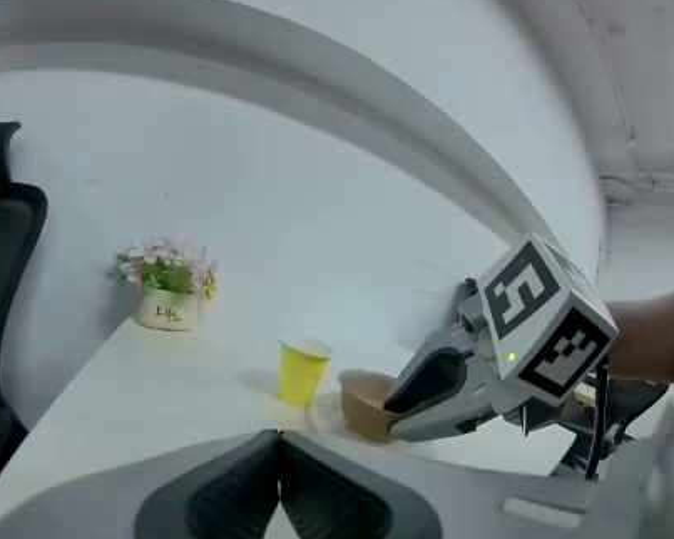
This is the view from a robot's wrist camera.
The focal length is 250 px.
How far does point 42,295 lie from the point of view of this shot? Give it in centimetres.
33.2 cm
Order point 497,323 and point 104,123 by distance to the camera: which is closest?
point 497,323
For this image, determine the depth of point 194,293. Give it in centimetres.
44.4 cm
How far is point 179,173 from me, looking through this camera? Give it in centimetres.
50.7 cm
